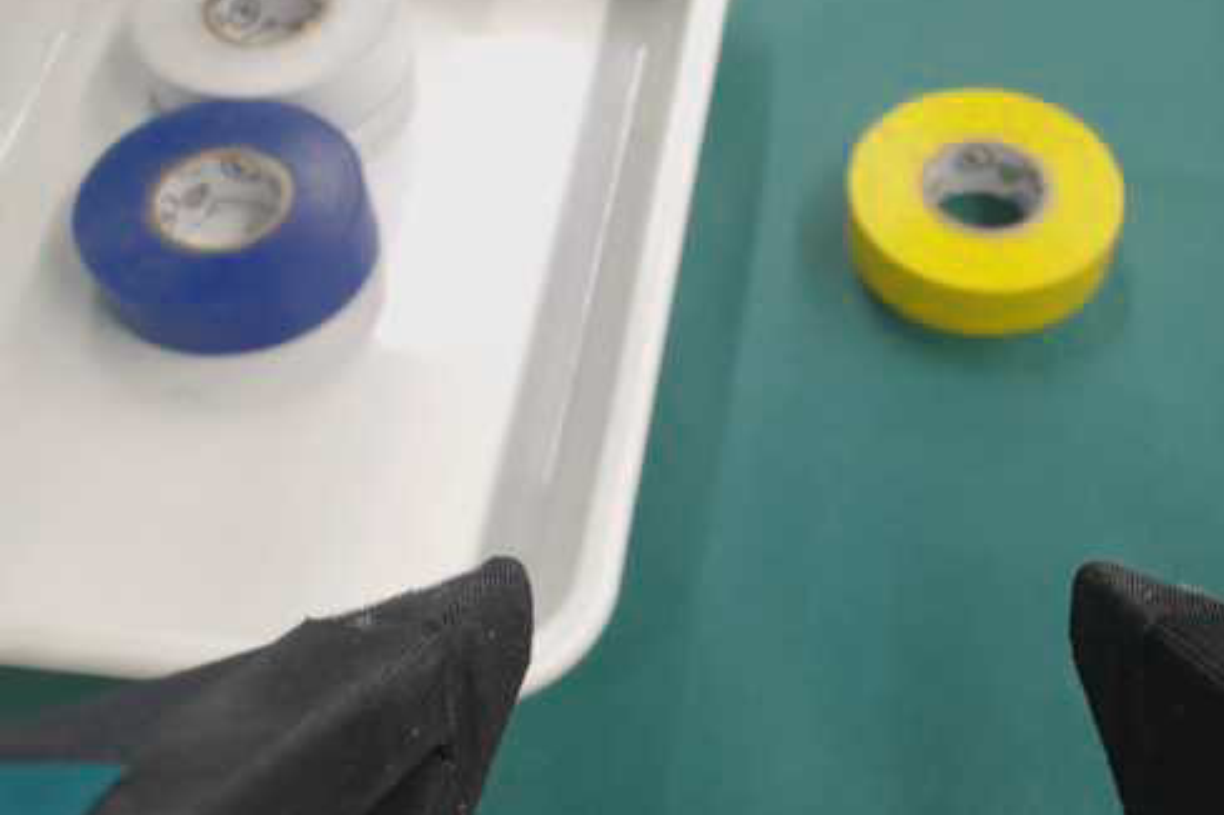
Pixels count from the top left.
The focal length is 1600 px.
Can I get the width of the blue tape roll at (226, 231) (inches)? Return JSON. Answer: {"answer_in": 2.9}
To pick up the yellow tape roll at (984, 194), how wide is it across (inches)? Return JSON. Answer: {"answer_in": 2.9}
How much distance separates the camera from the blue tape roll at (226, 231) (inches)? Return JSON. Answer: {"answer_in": 17.0}
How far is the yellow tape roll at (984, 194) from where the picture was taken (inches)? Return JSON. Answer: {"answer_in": 18.0}
